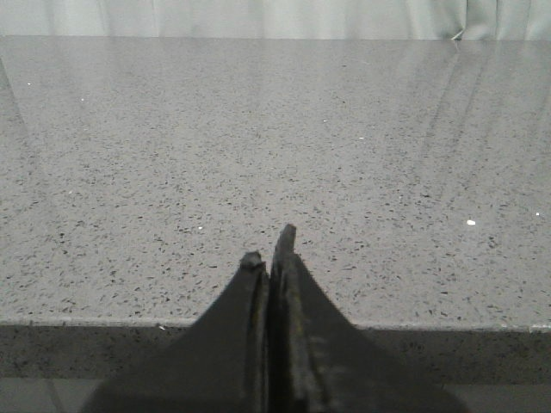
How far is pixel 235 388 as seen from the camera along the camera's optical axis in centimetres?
5.8

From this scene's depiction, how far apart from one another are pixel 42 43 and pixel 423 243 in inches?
28.07

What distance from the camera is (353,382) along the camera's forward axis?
0.206 feet

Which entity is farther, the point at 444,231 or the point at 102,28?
the point at 102,28

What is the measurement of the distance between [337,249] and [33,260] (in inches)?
6.31

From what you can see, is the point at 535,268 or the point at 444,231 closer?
the point at 535,268

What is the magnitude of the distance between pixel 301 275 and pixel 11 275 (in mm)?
177

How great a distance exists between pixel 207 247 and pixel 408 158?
180 millimetres

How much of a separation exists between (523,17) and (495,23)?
0.150 feet

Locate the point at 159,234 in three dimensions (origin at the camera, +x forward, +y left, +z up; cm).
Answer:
(24.1, 6.6, -2.7)

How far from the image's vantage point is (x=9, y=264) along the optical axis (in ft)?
0.72

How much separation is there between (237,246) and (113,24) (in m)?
0.66

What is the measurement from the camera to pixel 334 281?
0.21 meters

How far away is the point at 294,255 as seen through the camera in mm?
114

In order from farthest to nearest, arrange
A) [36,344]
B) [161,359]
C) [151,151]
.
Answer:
[151,151] → [36,344] → [161,359]

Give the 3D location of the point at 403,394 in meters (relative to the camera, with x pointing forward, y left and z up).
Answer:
(0.061, -0.018, -0.030)

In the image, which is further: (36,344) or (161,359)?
(36,344)

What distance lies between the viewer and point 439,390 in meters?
0.06

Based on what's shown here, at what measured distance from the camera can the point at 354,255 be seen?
0.23 meters

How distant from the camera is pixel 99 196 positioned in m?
0.28

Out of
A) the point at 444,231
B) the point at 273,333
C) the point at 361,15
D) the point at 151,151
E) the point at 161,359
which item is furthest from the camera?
the point at 361,15

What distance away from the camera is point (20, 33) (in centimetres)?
75.8

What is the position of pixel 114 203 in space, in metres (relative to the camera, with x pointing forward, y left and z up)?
(0.270, 0.103, -0.010)
